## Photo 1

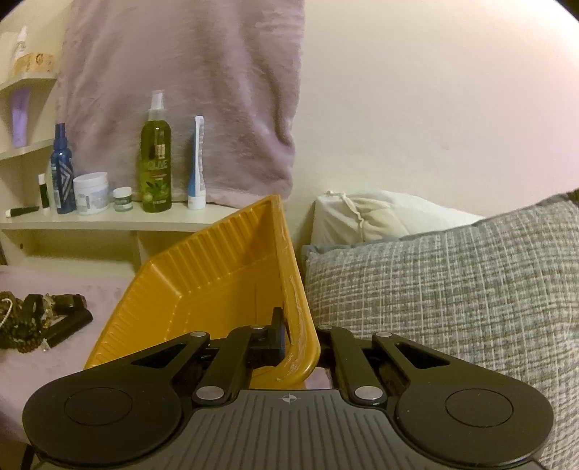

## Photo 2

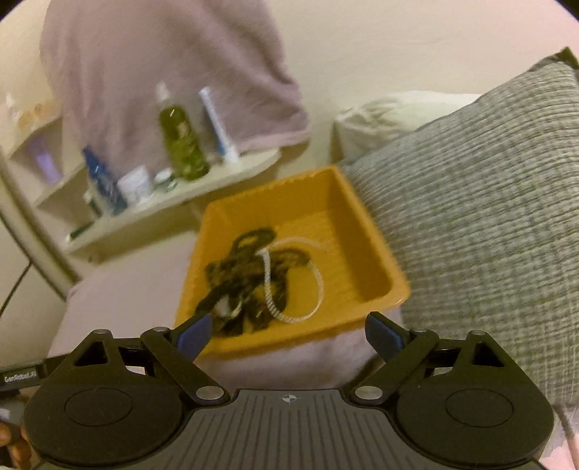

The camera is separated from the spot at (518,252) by 17.7 centimetres.
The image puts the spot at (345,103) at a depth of 44.8 centimetres.
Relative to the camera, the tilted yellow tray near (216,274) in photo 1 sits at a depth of 31.8 centimetres.
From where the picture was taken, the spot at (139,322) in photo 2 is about 33.8 centimetres away.
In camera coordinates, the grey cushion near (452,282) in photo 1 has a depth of 22.7 centimetres.
